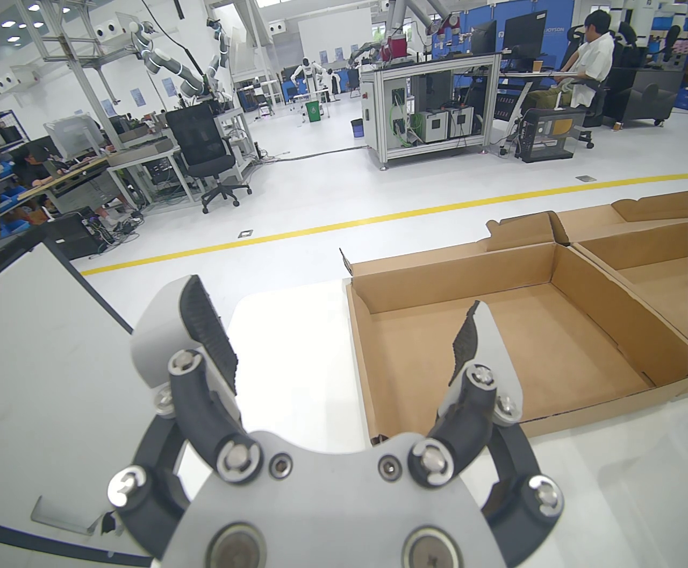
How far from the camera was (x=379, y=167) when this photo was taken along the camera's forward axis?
119.31 inches

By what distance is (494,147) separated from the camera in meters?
3.017

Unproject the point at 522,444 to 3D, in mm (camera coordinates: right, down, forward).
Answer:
(55, 46, 72)

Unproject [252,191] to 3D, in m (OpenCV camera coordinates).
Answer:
(-1.023, -1.187, 3.169)

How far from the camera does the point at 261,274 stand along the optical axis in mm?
1854

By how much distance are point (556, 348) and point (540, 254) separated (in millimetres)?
145

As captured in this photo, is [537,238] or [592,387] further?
[537,238]

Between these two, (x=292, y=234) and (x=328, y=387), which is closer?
(x=328, y=387)

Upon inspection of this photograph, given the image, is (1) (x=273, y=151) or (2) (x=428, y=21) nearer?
(2) (x=428, y=21)

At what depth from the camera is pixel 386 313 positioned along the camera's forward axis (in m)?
0.404

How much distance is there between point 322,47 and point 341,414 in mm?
7042

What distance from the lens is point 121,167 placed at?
2966mm

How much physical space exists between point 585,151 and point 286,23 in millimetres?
6036

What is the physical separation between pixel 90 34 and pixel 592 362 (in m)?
5.274

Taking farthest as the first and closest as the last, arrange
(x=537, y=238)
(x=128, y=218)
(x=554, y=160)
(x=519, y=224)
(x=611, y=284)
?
(x=128, y=218), (x=554, y=160), (x=519, y=224), (x=537, y=238), (x=611, y=284)

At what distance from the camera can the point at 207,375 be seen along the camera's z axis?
82 mm

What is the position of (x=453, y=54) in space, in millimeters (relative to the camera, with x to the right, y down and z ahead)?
(1244, -2447, 2533)

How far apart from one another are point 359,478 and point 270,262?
6.458 feet

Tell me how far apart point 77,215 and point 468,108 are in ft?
14.340

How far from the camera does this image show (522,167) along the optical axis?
8.028 ft

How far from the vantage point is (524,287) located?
39.1 cm

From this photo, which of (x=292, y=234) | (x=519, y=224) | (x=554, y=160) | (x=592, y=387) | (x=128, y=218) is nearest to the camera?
(x=592, y=387)

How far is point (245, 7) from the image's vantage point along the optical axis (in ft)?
13.389
